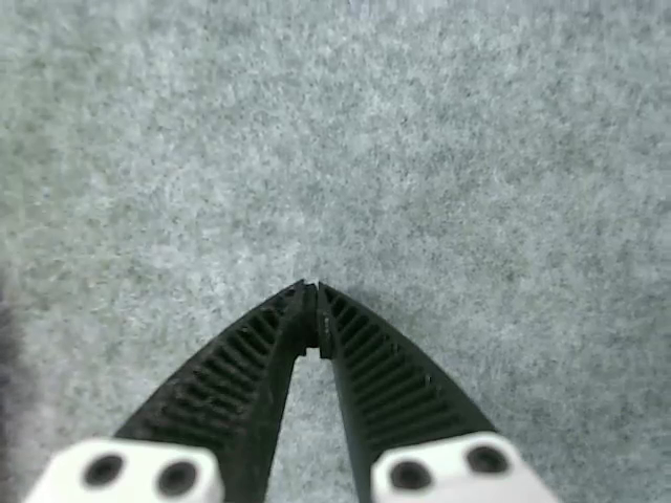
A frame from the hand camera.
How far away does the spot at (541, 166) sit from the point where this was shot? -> The depth is 12.8 centimetres.
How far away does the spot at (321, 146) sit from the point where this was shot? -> The depth is 12.7 centimetres.
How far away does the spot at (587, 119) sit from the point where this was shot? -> The depth is 12.6 centimetres.
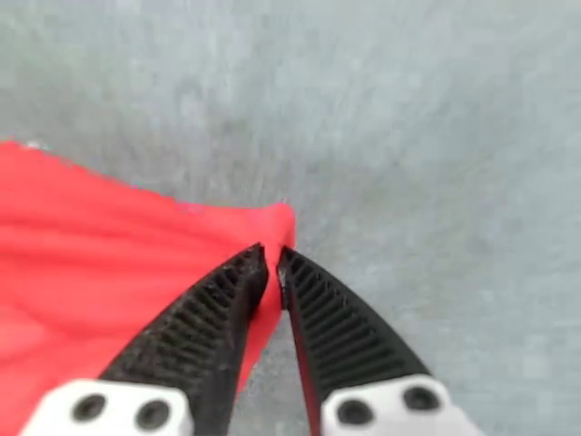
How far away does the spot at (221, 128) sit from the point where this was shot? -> The depth is 23.8 centimetres.
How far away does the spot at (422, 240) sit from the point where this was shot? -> The depth is 26.2 centimetres.
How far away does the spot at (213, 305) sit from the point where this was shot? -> The depth is 10.5 centimetres.
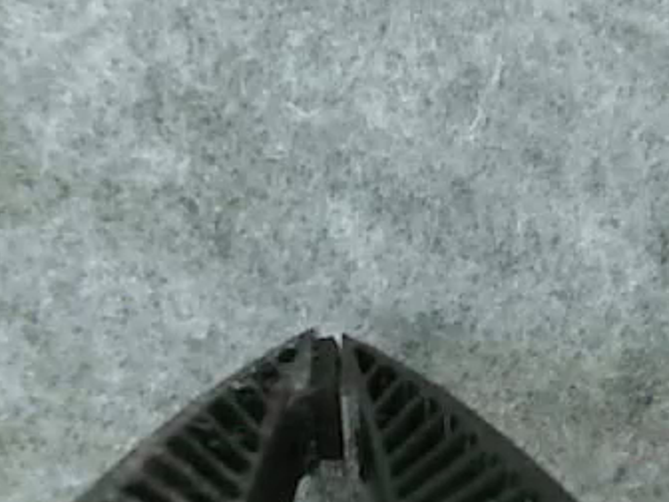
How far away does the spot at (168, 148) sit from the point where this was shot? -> The depth is 13.1 centimetres.
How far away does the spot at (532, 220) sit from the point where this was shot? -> The depth is 13.7 centimetres.
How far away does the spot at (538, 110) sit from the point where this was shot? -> The depth is 13.6 centimetres.
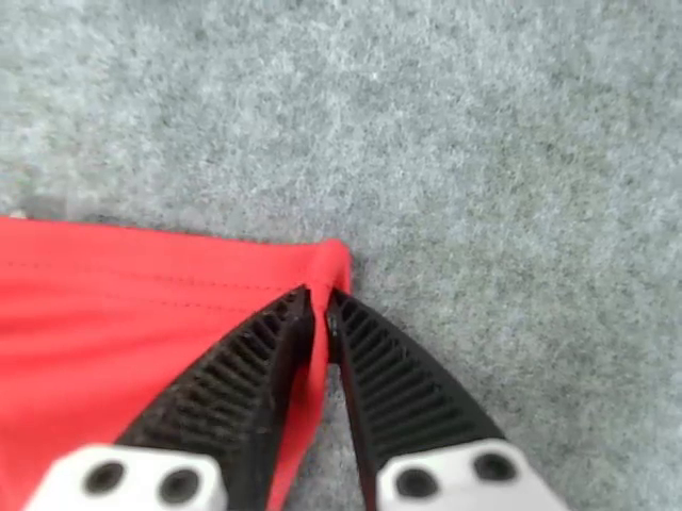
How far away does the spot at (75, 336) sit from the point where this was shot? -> The depth is 12.1 centimetres.
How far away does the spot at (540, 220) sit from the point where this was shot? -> The depth is 13.2 centimetres.
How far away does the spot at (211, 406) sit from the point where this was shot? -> The depth is 9.0 centimetres.
